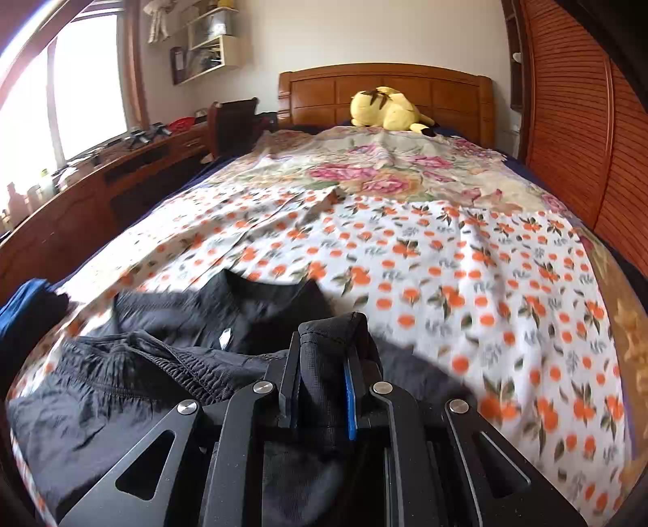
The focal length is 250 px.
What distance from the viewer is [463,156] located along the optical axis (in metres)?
0.915

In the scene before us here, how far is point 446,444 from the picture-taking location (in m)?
0.053

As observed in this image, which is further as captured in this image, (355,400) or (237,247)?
(237,247)

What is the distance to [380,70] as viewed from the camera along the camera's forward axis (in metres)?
1.124

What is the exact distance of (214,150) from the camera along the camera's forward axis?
1042 millimetres

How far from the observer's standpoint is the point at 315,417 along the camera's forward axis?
80 millimetres

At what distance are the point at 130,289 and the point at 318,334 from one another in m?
0.469

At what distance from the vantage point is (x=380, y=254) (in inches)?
15.92

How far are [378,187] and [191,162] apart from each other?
4.317 ft

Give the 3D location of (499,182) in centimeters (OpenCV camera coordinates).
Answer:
(54.3, -28.9, 58.5)

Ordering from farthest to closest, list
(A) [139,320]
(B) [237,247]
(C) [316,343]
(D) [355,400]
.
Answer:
1. (B) [237,247]
2. (A) [139,320]
3. (C) [316,343]
4. (D) [355,400]

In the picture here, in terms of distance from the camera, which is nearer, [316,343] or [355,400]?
[355,400]

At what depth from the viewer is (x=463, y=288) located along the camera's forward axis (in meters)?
0.319

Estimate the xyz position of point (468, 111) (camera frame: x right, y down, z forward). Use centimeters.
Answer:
(89.3, -100.7, 107.8)

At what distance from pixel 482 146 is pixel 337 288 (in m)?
1.498

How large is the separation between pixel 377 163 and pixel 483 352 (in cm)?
77.4

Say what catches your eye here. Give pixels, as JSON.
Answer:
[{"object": "black garment", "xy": [162, 365]}]

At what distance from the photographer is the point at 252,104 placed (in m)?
1.150
